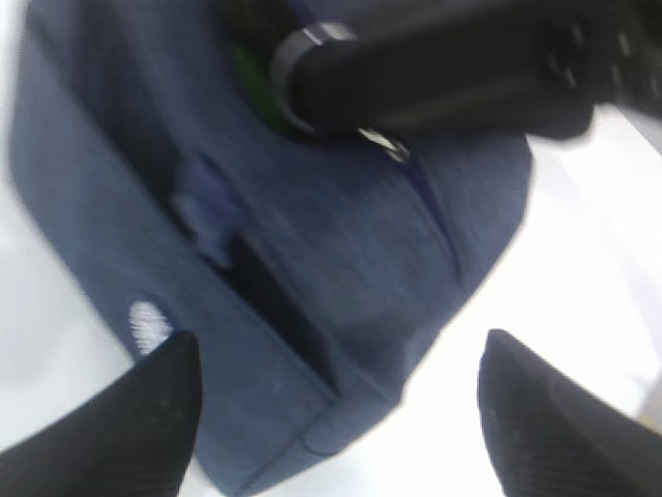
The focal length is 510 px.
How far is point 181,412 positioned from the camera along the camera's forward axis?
10.5 centimetres

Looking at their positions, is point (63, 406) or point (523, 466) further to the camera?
point (63, 406)

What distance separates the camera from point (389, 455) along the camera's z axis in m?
0.297

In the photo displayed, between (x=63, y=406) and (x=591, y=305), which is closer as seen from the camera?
(x=63, y=406)

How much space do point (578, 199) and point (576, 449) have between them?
0.505 m

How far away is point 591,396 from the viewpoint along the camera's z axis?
0.088 meters

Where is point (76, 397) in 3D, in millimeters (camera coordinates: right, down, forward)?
(-121, 79, 245)

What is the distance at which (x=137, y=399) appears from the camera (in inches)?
3.47

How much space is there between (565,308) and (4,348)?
398mm

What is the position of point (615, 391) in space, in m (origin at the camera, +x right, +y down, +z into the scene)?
(0.224, 0.126, 0.404)

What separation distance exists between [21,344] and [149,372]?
7.51 inches

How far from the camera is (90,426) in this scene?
0.261ft

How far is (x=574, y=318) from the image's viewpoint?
1.405ft

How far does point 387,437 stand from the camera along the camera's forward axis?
0.302 m

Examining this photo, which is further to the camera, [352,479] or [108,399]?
[352,479]

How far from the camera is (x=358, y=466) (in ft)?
0.924

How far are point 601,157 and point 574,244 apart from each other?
0.171m

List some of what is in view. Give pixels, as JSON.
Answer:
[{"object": "green glint", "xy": [246, 72]}]
